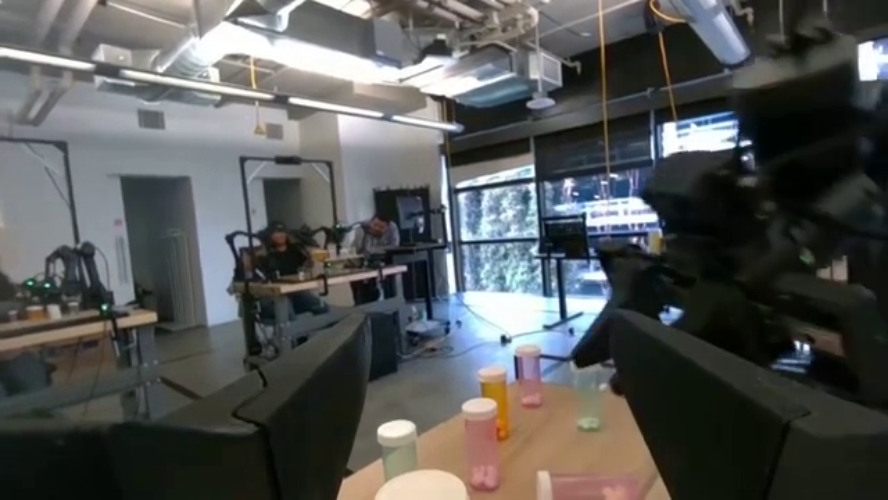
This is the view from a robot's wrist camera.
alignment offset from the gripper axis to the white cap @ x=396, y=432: left: 1.8 inches, down: 6.3 inches
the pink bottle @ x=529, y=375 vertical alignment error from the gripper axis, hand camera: down: 9.1 inches
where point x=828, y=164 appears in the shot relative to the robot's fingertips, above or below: above
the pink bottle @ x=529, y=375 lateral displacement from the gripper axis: right: 3.0 inches
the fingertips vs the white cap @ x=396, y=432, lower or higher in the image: higher
